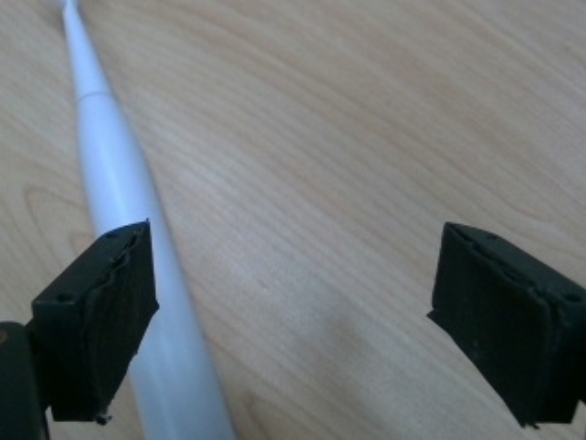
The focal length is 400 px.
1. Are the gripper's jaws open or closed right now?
The jaws are open, with a wide gap between them.
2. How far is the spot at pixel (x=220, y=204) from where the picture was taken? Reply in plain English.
Its depth is about 15.9 cm.
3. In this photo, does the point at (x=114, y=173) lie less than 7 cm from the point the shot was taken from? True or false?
False
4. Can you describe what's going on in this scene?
A camera looks past two black gripper jaws toward a light wood-grain surface. A smooth, whitish-blue object that narrows toward the top lies on the left side, partly hidden by the left jaw. The rest of the surface in view is clear.
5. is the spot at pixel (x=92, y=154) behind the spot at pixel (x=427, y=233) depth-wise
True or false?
False
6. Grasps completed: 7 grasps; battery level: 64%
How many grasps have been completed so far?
7 grasps
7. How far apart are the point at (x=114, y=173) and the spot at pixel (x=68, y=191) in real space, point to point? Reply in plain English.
Looks like 3.1 cm.
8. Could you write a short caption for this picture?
A gripper's dark jaws hover over a pale, tapered object on a wood-grain surface.
